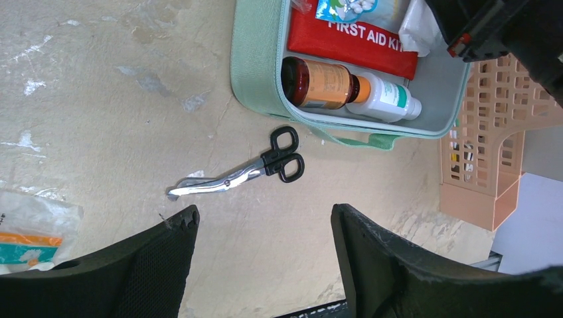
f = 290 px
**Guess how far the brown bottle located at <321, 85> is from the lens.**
25.4 centimeters

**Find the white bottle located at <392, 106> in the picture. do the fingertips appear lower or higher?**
lower

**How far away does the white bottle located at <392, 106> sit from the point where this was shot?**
31.1 centimeters

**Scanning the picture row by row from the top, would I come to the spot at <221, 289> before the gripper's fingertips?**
no

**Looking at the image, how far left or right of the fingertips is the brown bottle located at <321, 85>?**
4.0 centimeters to the right

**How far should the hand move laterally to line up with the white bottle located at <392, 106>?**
12.4 centimeters to the right

